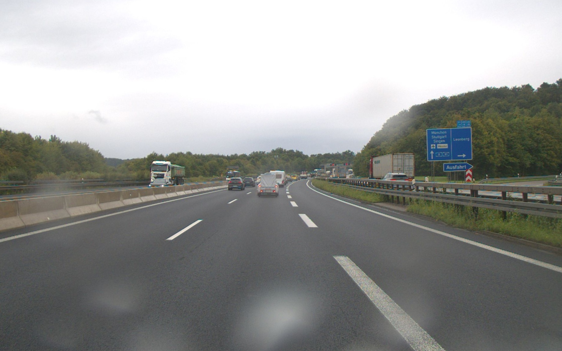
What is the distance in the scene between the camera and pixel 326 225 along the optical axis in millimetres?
17037

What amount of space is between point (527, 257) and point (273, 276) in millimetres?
5388

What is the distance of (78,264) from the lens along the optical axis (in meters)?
9.07

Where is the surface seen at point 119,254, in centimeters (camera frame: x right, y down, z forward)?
(-323, 151, 1023)

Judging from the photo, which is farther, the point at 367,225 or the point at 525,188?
the point at 367,225

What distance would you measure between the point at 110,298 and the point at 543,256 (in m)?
8.37

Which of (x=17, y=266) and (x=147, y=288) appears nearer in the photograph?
(x=147, y=288)

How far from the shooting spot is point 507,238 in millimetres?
13794

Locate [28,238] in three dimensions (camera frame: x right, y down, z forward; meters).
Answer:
(-6.24, 1.49, 12.60)

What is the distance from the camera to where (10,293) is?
6.75 m

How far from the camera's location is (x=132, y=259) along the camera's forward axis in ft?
31.7

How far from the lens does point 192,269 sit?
8636 mm

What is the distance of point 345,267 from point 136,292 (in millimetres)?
3856

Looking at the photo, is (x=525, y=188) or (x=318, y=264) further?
(x=525, y=188)

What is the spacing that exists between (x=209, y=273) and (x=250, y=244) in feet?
11.3

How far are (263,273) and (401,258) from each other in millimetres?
3043

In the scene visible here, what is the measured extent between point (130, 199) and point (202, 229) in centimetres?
1307

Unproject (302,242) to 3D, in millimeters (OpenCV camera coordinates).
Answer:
(526, 1556, 12405)

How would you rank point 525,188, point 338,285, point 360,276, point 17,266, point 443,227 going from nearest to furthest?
point 338,285 < point 360,276 < point 17,266 < point 525,188 < point 443,227

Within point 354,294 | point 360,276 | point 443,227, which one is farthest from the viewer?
point 443,227

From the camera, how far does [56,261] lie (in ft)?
30.3

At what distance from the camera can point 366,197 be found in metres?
34.9

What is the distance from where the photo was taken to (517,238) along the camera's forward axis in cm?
1332
